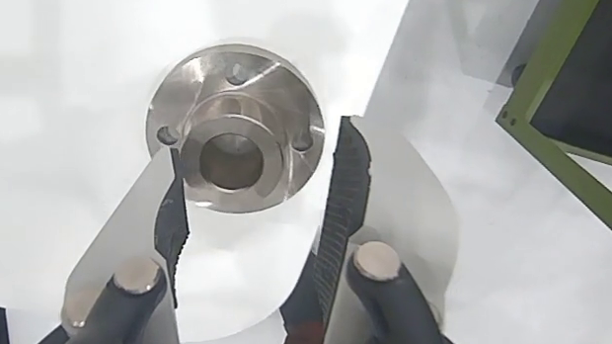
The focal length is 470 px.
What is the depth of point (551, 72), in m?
0.623
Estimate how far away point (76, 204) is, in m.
0.170
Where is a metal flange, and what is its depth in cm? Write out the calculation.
Pixel: (237, 129)
Edge pixels: (182, 59), (292, 195)
Apparent size = sqrt((292 - 182)**2 + (195 - 59)**2) = 175 px
True size ~ 5.4 cm
Depth = focal length * true size / apparent size = 470 * 5.4 / 175 = 14.5 cm
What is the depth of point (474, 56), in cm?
75.8
